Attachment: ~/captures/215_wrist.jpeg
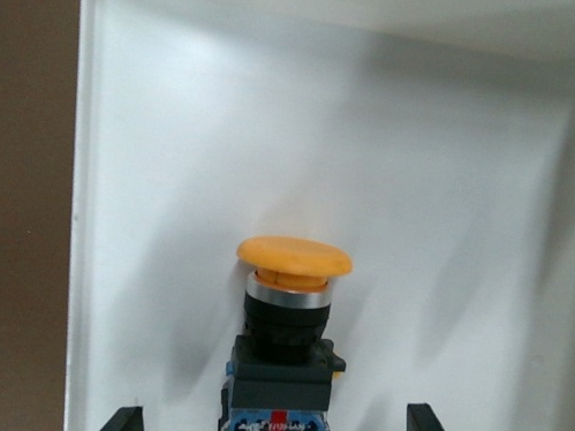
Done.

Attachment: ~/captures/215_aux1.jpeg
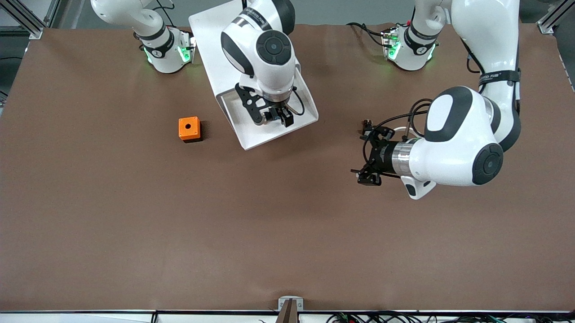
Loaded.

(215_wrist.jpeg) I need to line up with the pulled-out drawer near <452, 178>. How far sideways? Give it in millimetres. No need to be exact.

right 72 mm

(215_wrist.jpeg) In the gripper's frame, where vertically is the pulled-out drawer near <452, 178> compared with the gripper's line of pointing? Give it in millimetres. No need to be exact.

up 86 mm

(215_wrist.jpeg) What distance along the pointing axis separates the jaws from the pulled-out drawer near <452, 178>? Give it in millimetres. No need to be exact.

29 mm

